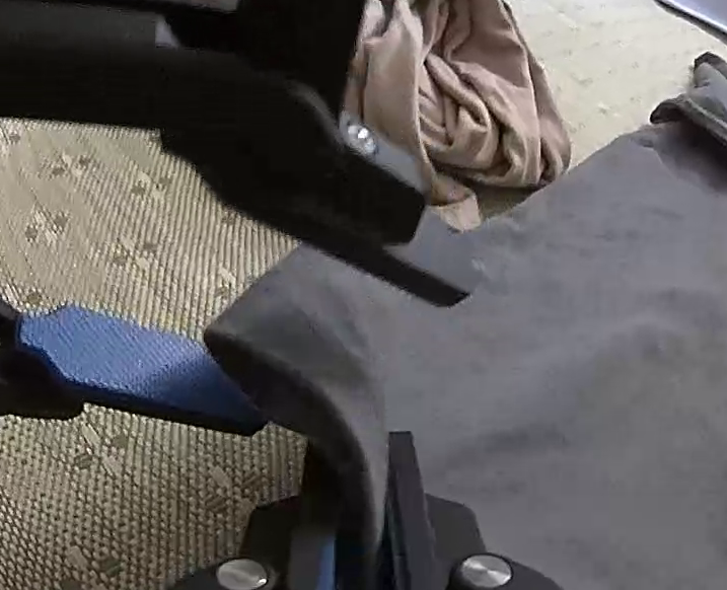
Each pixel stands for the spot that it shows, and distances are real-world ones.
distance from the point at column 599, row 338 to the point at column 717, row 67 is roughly 0.387 metres
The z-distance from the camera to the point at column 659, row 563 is 0.165 metres.
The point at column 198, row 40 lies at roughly 0.071 metres from the camera.
